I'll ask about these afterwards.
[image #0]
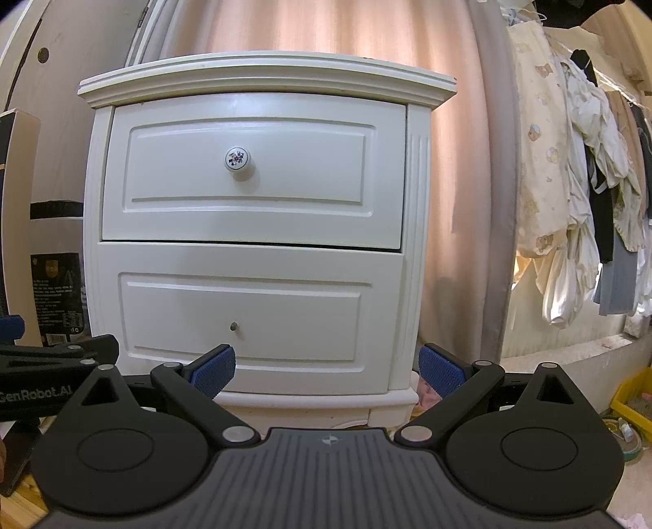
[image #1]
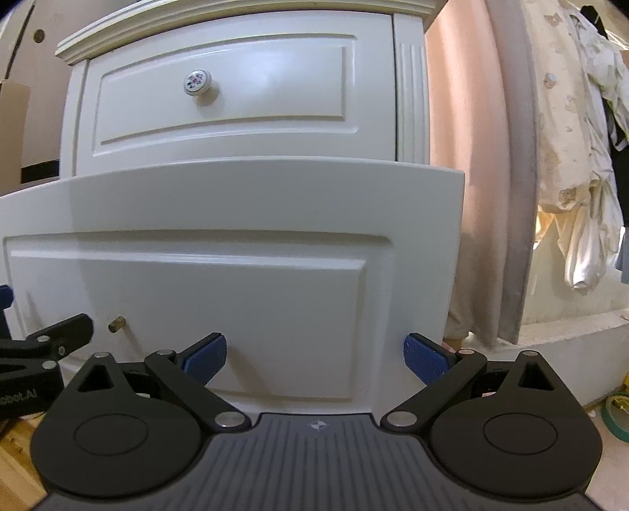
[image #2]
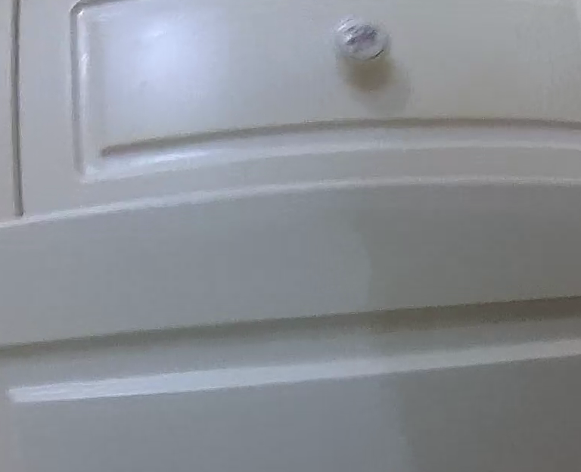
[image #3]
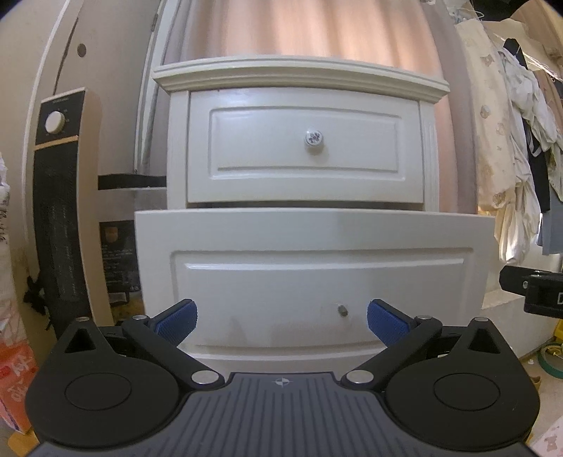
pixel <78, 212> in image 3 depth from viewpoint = 319 millimetres
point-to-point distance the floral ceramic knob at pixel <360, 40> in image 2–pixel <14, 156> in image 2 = 199 millimetres
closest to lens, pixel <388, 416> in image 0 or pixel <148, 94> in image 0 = Pixel <148, 94> in image 0
